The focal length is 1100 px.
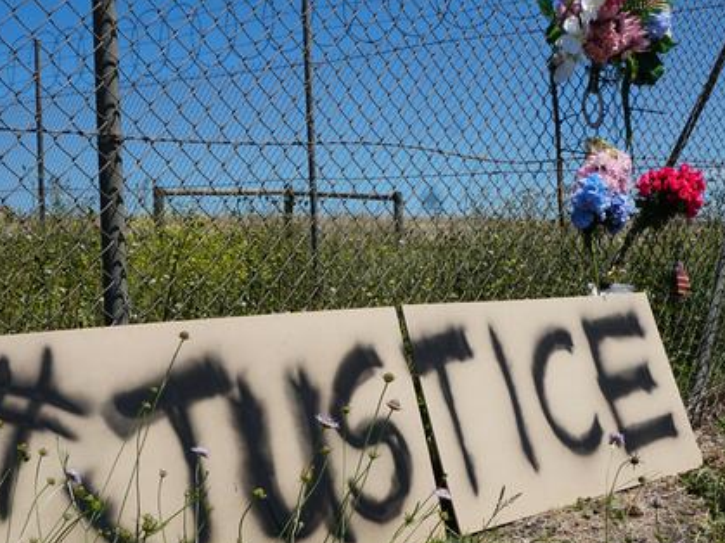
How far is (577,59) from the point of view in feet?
16.1

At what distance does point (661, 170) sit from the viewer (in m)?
5.07

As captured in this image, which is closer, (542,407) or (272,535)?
(272,535)

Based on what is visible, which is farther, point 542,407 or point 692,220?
point 692,220

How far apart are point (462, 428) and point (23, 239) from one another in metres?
1.81

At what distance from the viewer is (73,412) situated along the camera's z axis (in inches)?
109

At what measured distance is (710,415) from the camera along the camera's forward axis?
17.5 ft

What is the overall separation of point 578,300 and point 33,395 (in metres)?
2.31

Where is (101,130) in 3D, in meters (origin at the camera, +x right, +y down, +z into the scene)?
(-0.73, -0.39, 3.09)

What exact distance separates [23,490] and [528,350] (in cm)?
195

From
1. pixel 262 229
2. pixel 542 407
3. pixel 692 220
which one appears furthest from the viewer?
pixel 692 220

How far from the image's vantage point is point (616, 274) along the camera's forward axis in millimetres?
5028

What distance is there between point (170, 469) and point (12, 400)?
0.44 meters

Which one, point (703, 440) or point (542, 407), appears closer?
point (542, 407)

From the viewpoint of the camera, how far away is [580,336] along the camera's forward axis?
4.22 meters

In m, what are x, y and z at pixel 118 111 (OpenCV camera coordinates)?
(-0.68, -0.45, 3.09)

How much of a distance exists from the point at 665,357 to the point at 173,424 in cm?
245

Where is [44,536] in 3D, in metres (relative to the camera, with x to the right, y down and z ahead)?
(-0.75, 0.63, 2.60)

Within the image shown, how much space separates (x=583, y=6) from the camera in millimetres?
4912

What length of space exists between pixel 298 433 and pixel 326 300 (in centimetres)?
137

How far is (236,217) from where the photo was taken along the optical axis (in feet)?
14.3

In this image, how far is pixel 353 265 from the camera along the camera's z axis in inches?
177

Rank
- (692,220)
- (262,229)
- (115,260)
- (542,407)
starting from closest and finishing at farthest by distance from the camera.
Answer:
1. (115,260)
2. (542,407)
3. (262,229)
4. (692,220)
